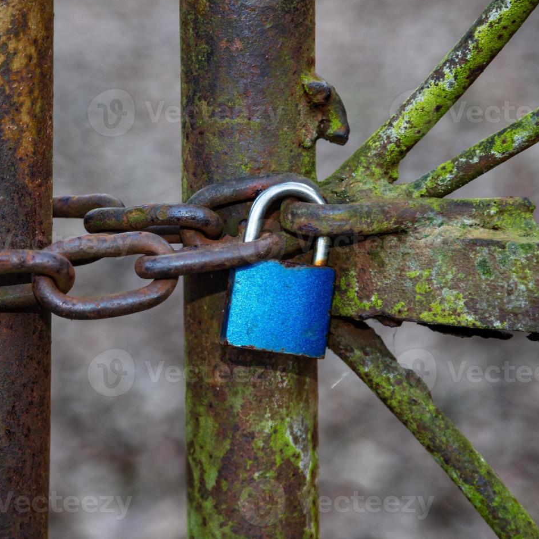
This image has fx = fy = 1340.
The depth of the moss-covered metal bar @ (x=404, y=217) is 529 millimeters.
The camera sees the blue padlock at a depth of 525 millimeters.
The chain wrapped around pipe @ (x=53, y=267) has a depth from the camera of 488 millimeters.
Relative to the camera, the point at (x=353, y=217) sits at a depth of 519 millimeters.
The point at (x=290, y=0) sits 537 millimeters from the camera.
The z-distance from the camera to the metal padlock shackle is 523 millimeters.
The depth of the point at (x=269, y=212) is 532 millimeters.
